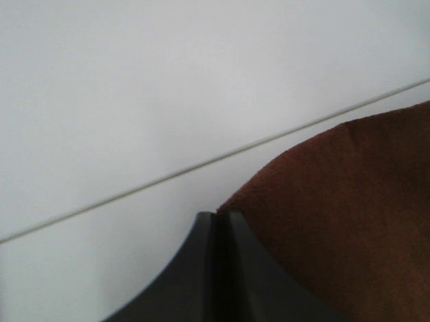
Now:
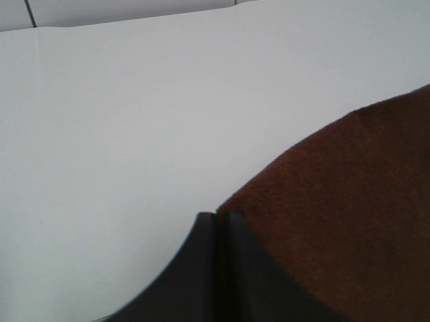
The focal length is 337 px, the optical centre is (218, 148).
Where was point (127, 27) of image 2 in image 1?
out of view
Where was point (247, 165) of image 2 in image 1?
[196, 67]
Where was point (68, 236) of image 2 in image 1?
[34, 138]
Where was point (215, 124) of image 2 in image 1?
[167, 22]
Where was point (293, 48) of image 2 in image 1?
out of view
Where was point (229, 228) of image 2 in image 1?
on the gripper
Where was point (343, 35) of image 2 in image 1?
out of view
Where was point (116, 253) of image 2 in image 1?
[77, 151]
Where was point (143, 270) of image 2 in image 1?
[101, 165]
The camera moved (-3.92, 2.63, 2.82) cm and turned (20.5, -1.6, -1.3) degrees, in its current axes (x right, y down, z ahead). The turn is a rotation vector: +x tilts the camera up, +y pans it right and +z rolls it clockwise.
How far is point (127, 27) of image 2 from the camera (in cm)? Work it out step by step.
Same point in image 1: out of view, so can't triangulate
Depth by eye: about 63.1 cm
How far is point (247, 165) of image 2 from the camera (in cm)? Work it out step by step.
Same point in image 1: (196, 67)
Lens distortion: small
Corrected for the turn = (196, 67) rotated by (-20.5, 1.6, 1.3) degrees = (206, 189)
Disparity in x = 206 - 247 = -41 px
Pixels from centre = 206 - 218 = -12 px
Depth = (focal length * move right - pixels from centre * move ahead) / disparity = (337 * (-3.92) - (-12) * 2.82) / (-41) = (-1321.04 - (-33.84)) / (-41) = -1287.2 / (-41) = 31.4 cm
